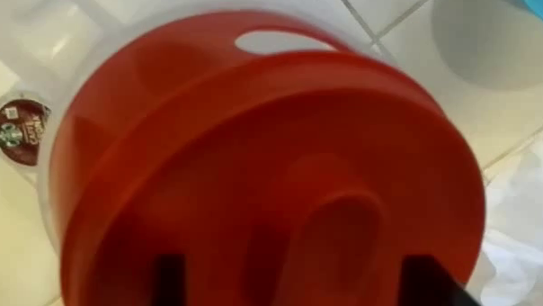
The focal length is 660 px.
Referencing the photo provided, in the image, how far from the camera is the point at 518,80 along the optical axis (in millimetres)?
423

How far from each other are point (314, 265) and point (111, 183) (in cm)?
5.5

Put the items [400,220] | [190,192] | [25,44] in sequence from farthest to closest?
[25,44], [400,220], [190,192]

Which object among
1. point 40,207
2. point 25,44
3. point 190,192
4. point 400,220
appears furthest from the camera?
point 40,207

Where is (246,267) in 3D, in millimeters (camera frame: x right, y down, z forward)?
(-6, 29, 165)

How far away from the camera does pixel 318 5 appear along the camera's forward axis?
1.300 feet

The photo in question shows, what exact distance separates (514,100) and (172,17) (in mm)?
211

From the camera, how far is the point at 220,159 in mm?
153

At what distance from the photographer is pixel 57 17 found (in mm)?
385

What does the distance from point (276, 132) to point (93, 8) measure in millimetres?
267

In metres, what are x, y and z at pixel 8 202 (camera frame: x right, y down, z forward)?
(-0.177, 0.033, 0.425)

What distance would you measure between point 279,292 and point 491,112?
0.982 ft

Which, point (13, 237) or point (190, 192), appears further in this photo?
point (13, 237)

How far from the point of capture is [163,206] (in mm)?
152

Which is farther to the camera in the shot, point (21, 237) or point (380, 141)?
point (21, 237)

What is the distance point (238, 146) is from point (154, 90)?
3.0 cm

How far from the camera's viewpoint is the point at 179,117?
15.3 cm

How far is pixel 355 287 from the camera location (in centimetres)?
17.8

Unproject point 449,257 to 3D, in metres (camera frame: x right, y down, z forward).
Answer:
(0.050, 0.030, 0.193)

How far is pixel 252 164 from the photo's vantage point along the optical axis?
156mm

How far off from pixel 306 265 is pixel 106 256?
0.164 feet

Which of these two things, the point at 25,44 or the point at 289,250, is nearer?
the point at 289,250

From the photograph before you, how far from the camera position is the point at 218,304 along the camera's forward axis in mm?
166
